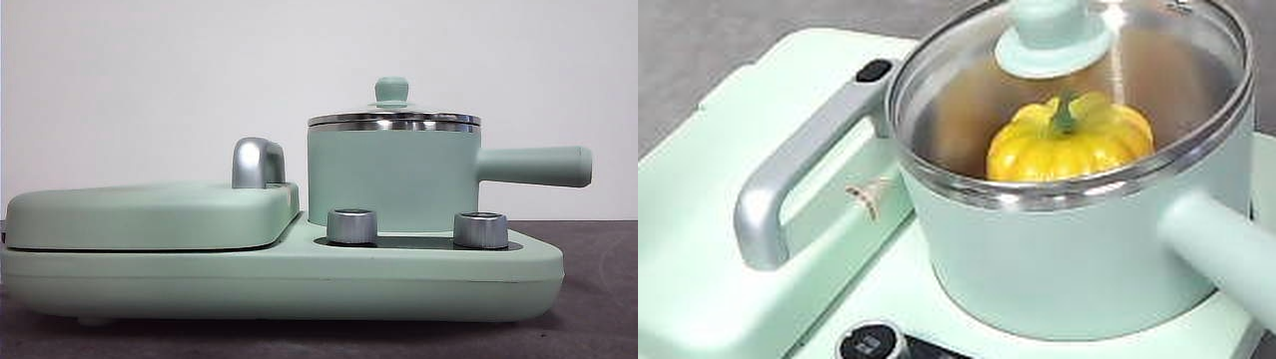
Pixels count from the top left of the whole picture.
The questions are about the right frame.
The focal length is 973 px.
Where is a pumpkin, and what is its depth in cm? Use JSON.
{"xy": [1067, 141], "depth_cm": 45.0}
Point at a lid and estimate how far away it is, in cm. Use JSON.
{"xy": [1073, 83], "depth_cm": 44.9}
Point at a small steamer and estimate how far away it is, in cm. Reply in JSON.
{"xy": [1073, 251], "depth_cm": 39.2}
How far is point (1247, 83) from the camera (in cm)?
38.4
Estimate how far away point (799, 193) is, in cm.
47.9
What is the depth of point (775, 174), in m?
0.46
